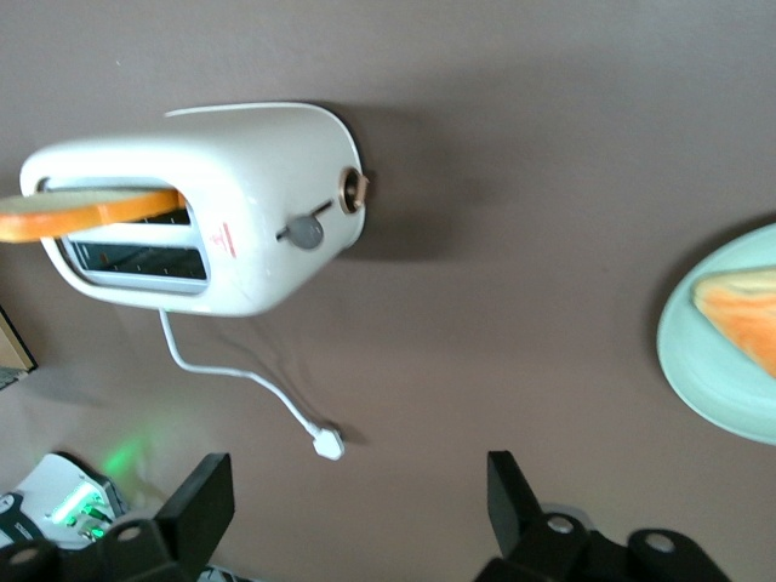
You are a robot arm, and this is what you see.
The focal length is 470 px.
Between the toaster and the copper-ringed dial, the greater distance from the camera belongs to the copper-ringed dial.
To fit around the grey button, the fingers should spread 2.4 centimetres.
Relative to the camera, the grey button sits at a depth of 29.7 centimetres.
